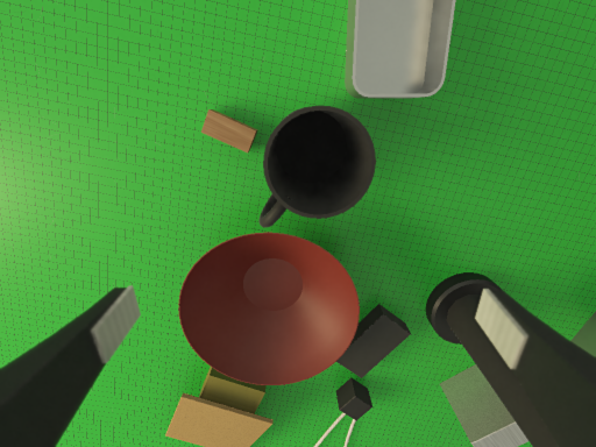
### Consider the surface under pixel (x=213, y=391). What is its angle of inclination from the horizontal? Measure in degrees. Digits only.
0

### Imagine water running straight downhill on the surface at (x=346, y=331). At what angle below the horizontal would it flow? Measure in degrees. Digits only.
56

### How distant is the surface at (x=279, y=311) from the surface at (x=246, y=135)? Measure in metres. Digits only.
0.209

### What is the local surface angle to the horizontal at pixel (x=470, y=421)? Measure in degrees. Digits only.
90

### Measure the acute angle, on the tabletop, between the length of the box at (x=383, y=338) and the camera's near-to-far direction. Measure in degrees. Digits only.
41

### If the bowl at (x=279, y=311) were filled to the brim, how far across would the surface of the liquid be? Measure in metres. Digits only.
0.178

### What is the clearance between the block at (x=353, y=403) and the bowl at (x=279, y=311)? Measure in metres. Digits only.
0.089

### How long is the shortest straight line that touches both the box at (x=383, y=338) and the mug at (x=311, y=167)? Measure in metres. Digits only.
0.165

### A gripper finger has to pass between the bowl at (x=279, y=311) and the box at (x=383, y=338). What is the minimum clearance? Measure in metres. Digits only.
0.044

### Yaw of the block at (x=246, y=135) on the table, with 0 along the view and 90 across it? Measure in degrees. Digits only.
64

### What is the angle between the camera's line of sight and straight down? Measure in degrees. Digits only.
20

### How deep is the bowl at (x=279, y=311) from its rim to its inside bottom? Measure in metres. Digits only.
0.059

